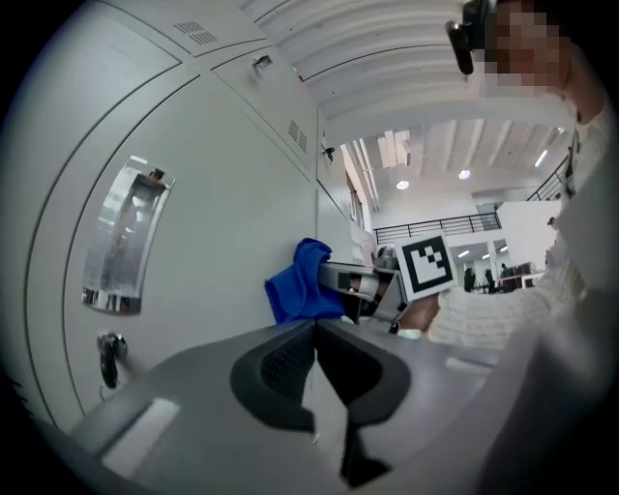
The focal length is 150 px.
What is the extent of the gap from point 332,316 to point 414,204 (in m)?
7.21

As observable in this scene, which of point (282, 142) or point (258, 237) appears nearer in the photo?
point (258, 237)

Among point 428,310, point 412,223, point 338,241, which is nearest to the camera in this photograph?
point 428,310

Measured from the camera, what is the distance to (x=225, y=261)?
0.416 ft

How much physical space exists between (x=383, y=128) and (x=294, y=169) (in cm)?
164.4

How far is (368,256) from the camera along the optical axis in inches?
48.54

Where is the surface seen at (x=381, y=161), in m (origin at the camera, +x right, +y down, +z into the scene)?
(2.533, -3.101, 4.568)

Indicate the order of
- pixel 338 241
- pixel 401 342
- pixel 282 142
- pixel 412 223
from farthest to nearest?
pixel 412 223, pixel 338 241, pixel 282 142, pixel 401 342

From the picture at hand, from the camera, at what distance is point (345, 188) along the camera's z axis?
585 mm

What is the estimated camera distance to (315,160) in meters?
0.35

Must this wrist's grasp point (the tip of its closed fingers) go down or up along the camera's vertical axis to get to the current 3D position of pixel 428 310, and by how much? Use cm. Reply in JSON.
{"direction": "down", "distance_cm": 2.1}

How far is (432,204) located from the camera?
5.00 metres

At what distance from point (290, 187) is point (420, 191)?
7231 mm

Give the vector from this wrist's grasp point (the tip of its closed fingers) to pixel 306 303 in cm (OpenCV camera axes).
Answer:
(-1.5, 1.8, 6.8)

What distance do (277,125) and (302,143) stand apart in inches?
3.51

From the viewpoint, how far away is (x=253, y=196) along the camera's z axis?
0.17 meters

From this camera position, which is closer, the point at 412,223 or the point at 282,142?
the point at 282,142

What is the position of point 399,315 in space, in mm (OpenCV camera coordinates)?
(96, 75, 136)

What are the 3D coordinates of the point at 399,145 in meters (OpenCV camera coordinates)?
(2.868, -3.316, 3.756)

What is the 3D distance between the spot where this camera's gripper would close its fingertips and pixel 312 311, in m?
0.07

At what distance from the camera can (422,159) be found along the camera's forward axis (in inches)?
155.63

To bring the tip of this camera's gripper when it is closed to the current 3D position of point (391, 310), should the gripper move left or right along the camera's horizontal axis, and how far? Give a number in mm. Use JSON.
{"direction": "right", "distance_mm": 78}

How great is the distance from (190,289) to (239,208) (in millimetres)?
94

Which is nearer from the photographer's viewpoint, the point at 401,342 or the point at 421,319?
the point at 401,342

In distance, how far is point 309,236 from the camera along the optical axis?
27.3 cm

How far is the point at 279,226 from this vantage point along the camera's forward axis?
0.659 feet

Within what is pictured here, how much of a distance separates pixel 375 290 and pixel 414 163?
6315 millimetres
